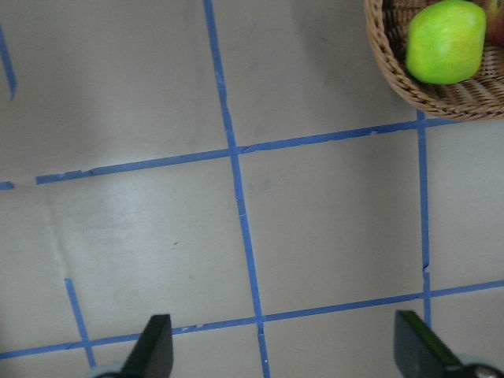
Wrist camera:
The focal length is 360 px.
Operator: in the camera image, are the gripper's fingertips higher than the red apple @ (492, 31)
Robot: No.
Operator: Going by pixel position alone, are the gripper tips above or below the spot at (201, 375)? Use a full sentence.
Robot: In the photo, the gripper tips are above the spot at (201, 375).
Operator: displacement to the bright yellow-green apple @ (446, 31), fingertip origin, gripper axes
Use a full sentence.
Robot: Using the gripper's own axes, the move from the fingertips to the bright yellow-green apple @ (446, 31) is 18.7 cm to the right, 20.0 cm up and 23.2 cm forward.
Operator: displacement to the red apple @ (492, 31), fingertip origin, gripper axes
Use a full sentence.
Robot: Using the gripper's own axes, the move from the fingertips to the red apple @ (492, 31) is 24.3 cm to the right, 20.6 cm up and 24.6 cm forward.
